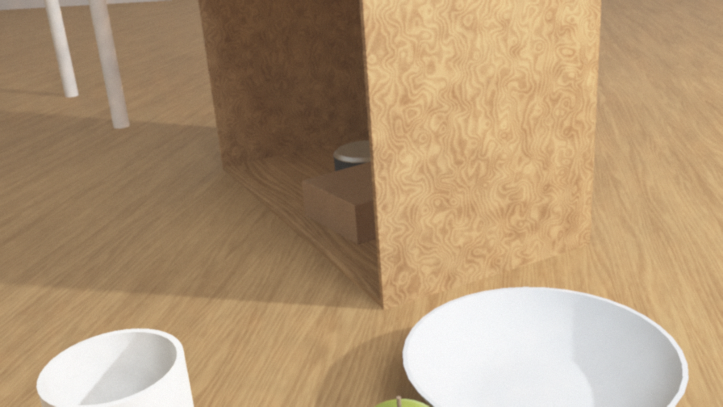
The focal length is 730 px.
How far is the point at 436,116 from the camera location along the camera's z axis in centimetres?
58.7

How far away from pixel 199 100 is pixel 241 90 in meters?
0.50

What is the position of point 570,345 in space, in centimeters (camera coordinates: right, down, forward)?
(15.4, 10.4, 53.4)

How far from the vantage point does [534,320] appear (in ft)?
1.81

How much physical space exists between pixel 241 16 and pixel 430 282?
0.51 m

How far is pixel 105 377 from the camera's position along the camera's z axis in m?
0.39

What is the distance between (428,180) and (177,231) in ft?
1.14

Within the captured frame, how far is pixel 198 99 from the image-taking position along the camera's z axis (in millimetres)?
1475

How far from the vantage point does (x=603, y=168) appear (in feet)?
3.00

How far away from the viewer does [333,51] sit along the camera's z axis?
41.00 inches

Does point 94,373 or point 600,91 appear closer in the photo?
point 94,373

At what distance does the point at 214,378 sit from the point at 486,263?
0.26 m

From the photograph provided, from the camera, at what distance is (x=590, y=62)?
0.64 meters

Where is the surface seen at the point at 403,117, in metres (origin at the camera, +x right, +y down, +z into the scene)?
(0.033, -0.068, 0.573)

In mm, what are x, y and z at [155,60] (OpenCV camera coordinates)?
(-564, -390, 1988)

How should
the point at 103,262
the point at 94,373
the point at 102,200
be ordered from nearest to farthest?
the point at 94,373, the point at 103,262, the point at 102,200

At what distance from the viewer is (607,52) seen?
1.64m

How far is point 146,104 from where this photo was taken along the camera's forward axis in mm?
1467

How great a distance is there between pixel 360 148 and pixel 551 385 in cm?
49.1

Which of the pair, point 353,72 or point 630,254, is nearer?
point 630,254

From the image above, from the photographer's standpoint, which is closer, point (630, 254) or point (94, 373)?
point (94, 373)

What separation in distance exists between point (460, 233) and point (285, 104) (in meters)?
0.47

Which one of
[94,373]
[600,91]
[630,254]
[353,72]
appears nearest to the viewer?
[94,373]
